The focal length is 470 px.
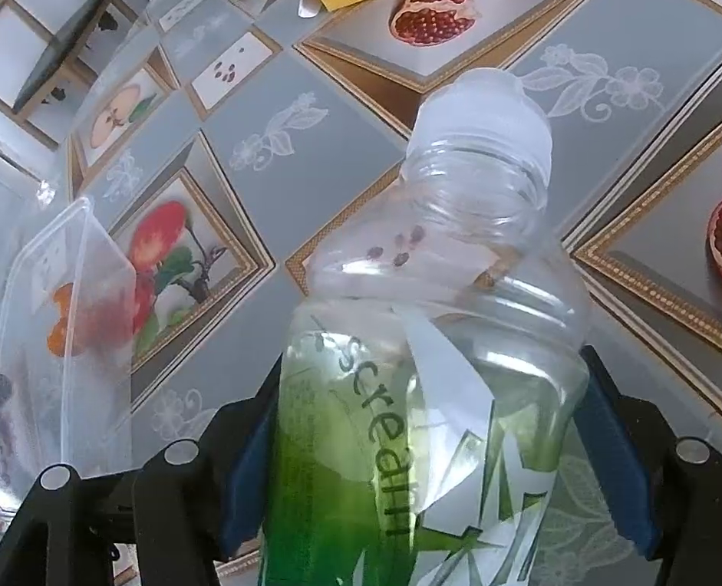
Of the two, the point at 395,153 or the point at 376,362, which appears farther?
the point at 395,153

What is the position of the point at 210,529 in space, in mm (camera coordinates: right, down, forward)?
(-29, 44, 77)

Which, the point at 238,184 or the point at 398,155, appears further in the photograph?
the point at 238,184

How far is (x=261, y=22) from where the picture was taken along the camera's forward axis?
0.29m

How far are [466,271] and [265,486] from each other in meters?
0.07

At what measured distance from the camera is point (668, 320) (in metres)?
0.11

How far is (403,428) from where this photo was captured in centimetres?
9.2

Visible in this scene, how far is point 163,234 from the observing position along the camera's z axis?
9.38 inches

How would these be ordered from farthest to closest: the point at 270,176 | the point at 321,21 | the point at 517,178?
1. the point at 321,21
2. the point at 270,176
3. the point at 517,178

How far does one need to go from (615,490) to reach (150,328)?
0.20 metres

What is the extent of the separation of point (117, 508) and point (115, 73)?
45.8 centimetres

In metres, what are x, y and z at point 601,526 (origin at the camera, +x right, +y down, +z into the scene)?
(0.059, 0.063, 0.101)

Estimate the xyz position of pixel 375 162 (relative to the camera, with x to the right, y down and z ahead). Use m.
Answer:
(0.005, -0.051, 0.183)

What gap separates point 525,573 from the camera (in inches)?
3.66

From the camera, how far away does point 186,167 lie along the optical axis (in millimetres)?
251

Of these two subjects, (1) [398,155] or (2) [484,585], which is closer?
(2) [484,585]

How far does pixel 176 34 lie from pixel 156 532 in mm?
419

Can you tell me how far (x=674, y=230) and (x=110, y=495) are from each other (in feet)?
0.53

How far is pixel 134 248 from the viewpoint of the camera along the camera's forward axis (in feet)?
0.81

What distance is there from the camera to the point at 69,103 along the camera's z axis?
118.5 cm

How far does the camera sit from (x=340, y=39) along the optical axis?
235mm

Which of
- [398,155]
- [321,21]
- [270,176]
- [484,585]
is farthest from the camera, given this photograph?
[321,21]
